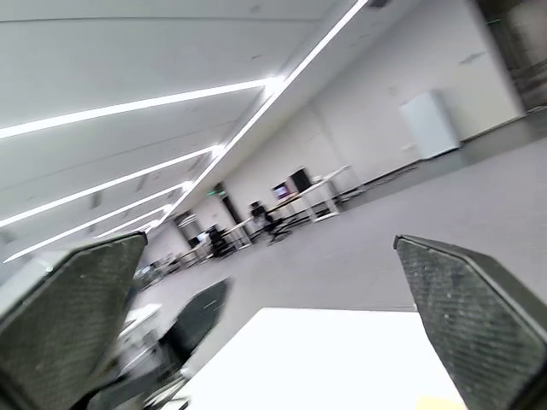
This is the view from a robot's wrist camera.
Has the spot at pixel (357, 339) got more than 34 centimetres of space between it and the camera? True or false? true
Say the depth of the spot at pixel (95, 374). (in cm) 6.8 centimetres
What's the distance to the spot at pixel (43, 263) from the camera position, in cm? 6.1 centimetres
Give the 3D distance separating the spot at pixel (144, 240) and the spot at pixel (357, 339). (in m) 0.481 metres
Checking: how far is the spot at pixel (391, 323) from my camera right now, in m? 0.465 metres
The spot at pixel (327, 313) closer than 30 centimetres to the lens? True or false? false
